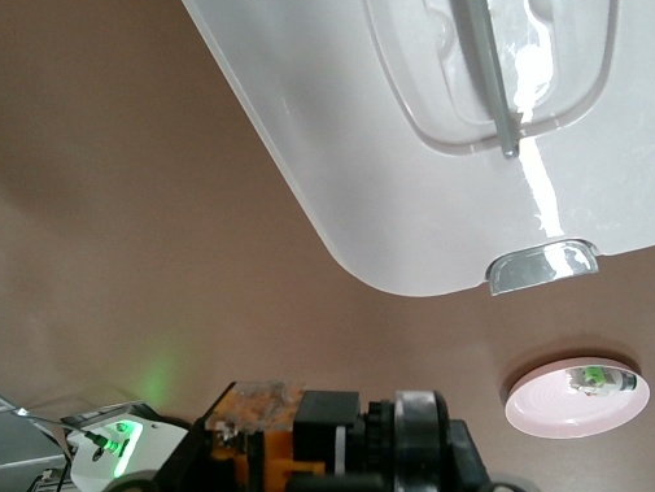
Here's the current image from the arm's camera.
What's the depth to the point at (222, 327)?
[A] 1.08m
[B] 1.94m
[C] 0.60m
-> [C]
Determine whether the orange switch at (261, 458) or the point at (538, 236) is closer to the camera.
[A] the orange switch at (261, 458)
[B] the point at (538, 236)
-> [A]
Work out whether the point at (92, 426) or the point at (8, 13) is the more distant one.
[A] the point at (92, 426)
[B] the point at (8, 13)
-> [A]
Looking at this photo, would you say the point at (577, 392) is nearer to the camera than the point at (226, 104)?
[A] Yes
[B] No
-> [B]
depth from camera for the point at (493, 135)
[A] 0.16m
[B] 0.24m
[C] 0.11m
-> [B]
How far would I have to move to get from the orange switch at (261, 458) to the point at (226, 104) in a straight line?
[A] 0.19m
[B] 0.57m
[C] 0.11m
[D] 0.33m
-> [D]
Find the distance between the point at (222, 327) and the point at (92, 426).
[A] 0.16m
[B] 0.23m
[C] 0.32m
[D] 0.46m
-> [C]
